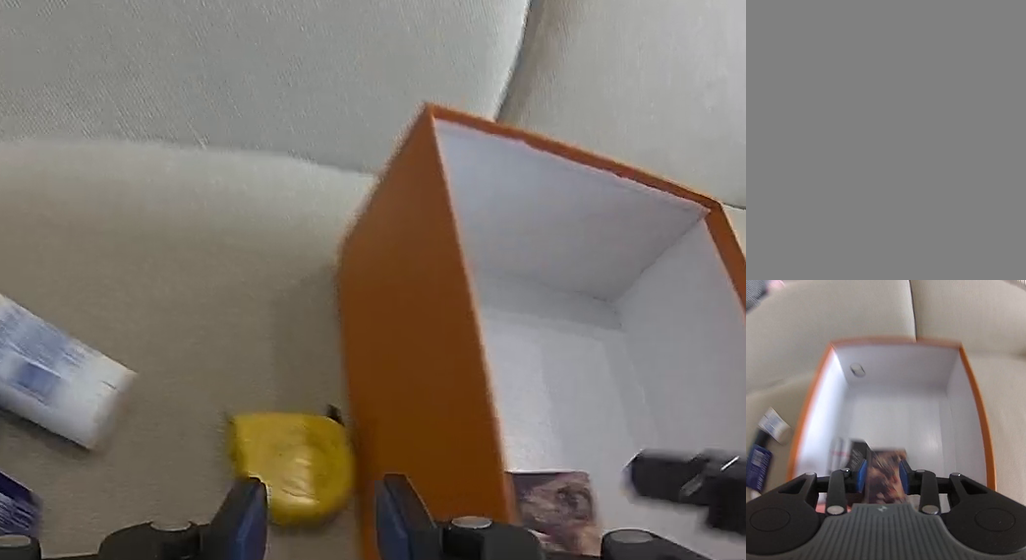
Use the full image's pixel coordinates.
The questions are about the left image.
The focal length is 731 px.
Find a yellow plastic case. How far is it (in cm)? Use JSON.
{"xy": [291, 466], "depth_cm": 32.1}
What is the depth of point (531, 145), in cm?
36.8
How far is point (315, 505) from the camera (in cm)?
31.5
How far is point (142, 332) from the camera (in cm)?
35.7
